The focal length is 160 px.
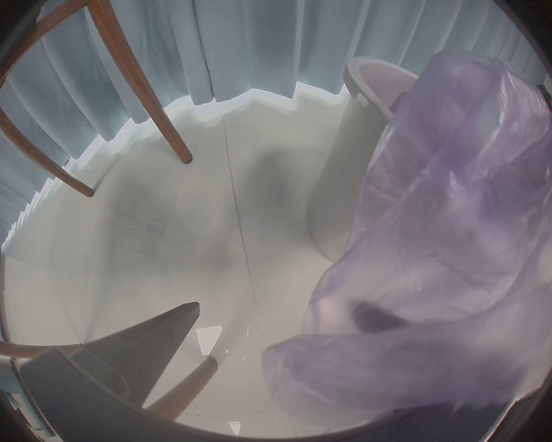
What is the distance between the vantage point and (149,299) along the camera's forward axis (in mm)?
226

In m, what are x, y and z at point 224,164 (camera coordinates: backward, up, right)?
(-0.336, 0.128, -0.115)

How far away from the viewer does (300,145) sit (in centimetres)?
36.9

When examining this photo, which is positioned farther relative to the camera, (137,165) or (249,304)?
(137,165)

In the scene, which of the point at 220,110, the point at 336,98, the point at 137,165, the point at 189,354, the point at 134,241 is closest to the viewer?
the point at 189,354

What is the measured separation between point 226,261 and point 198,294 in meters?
0.08

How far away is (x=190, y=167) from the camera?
0.33 m

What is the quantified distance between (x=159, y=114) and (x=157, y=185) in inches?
6.66

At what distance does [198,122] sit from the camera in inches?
15.31

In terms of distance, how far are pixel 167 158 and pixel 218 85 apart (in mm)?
243

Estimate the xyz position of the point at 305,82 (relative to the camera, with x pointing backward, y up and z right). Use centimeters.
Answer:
(-44.4, 48.5, 10.8)

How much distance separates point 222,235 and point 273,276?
11.9 centimetres

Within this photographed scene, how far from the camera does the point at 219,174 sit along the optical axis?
0.33 meters

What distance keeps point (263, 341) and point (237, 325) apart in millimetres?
53

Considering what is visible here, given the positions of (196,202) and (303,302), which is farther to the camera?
(196,202)

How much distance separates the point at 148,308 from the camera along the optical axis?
220mm

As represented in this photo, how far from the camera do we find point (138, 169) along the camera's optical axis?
0.32 metres

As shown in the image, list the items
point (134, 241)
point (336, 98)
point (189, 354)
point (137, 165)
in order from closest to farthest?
point (189, 354) → point (134, 241) → point (137, 165) → point (336, 98)

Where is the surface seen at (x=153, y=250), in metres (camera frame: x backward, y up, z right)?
(-0.259, -0.058, -0.243)

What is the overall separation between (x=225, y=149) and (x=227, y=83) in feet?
0.67

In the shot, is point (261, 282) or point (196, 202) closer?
point (261, 282)

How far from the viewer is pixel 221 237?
0.915ft

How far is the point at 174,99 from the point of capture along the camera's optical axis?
1.238 feet
